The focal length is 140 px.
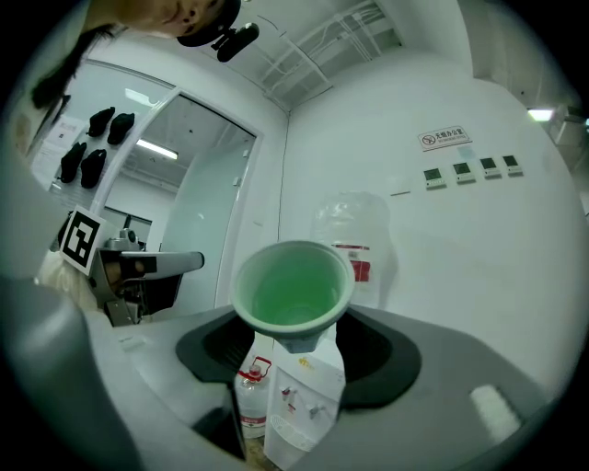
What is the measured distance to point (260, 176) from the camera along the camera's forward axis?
126.4 cm

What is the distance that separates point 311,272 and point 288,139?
173.7cm

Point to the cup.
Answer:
(292,292)

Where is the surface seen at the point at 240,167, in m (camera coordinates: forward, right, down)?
(1.220, -0.521, -0.636)

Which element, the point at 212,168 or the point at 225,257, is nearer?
the point at 225,257

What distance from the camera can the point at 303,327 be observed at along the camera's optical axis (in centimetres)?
6.1

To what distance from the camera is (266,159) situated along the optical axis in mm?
1330

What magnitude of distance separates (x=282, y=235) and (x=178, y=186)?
12.676ft

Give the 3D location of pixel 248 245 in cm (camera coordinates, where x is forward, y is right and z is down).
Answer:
(110.4, -38.2, 9.6)

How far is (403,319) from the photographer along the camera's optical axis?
60 mm

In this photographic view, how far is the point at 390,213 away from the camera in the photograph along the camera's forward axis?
0.55m

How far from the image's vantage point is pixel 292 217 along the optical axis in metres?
0.99

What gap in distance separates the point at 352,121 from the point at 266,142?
93.5cm

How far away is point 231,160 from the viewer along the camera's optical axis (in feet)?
4.24

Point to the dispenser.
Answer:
[304, 405]

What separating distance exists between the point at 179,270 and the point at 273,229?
95.3 cm

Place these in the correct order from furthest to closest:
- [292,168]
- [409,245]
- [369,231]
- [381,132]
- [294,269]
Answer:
[292,168] > [381,132] > [409,245] > [369,231] > [294,269]

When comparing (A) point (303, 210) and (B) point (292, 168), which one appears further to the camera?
(B) point (292, 168)

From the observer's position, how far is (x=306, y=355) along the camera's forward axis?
0.32 m
